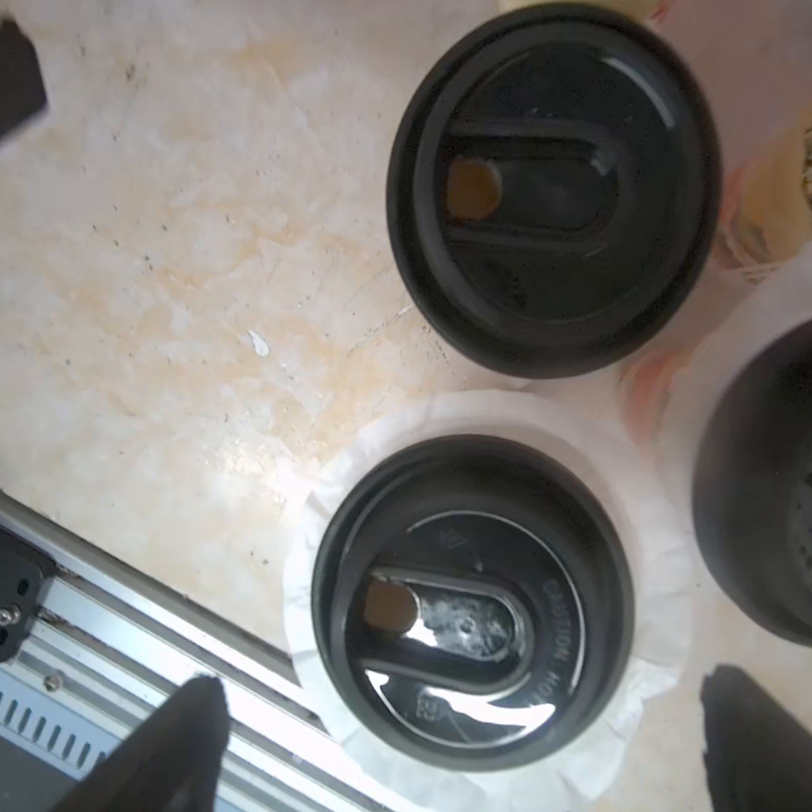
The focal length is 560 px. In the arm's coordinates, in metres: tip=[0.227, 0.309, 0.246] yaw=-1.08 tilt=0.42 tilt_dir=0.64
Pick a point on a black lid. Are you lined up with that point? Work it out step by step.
Black lid: pixel (474, 604)
Where the gripper would land: (474, 604)
Error right in the image ≈ 0.001 m
Error up in the image ≈ 0.000 m
Image right, in the arm's axes = (cos(yaw), sin(yaw)) = (cos(-1.08), sin(-1.08)) = (0.471, -0.882)
Image up, in the arm's axes = (-sin(yaw), cos(yaw)) = (0.882, 0.471)
Move = error right * image right + error up * image up = 0.001 * (0.471, -0.882) + 0.000 * (0.882, 0.471) = (0.000, -0.001) m
Goal = tip + move = (0.227, 0.309) + (0.000, -0.001) = (0.227, 0.308) m
Distance to move = sqrt(0.000^2 + (-0.001)^2) = 0.001 m
Lined up (within 0.02 m)? 0.001 < 0.02, so yes
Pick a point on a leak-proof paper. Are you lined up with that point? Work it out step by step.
Leak-proof paper: pixel (415, 785)
Where the gripper would land: (474, 604)
Error right in the image ≈ -0.017 m
Error up in the image ≈ -0.058 m
Image right, in the arm's axes = (cos(yaw), sin(yaw)) = (cos(-1.08), sin(-1.08)) = (0.471, -0.882)
Image up, in the arm's axes = (-sin(yaw), cos(yaw)) = (0.882, 0.471)
Move = error right * image right + error up * image up = -0.017 * (0.471, -0.882) + (-0.058) * (0.882, 0.471) = (-0.059, -0.012) m
Goal = tip + move = (0.227, 0.309) + (-0.059, -0.012) = (0.168, 0.297) m
Distance to move = sqrt((-0.059)^2 + (-0.012)^2) = 0.060 m
Lined up (within 0.02 m)? 0.060 >= 0.02, so no
